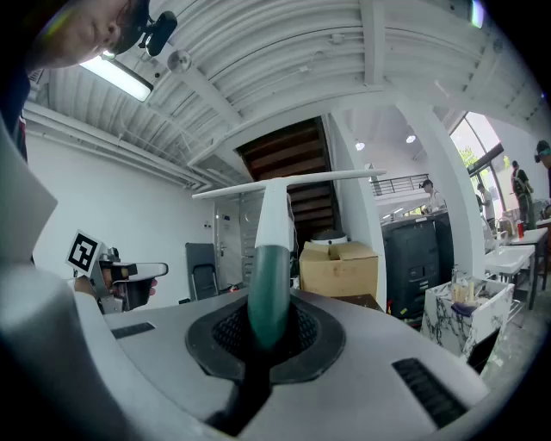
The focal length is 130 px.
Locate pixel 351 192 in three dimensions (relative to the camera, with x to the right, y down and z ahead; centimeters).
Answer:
(87.0, -31.3, 134.0)

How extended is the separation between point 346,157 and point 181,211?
273.4cm

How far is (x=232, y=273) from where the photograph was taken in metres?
2.94

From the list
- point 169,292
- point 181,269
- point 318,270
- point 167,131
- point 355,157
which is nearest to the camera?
point 318,270

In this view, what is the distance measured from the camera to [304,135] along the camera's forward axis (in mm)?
1606

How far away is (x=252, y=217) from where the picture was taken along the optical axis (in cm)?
141.5

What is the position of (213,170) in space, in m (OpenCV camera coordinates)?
(-1.057, -0.835, 2.016)

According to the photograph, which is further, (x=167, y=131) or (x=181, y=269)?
(x=181, y=269)

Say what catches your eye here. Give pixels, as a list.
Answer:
- dark green handle (269, 288)

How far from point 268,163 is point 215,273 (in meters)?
2.27

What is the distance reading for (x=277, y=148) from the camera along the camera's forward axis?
1.83 metres

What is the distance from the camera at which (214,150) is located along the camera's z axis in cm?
163.0

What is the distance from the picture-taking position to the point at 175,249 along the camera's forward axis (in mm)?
1899

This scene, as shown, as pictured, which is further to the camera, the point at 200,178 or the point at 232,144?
the point at 200,178

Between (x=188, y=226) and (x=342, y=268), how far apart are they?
8.401 ft

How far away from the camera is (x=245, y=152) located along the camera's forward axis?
6.077 ft

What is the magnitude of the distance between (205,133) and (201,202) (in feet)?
4.88

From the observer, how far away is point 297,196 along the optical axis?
7.802 feet
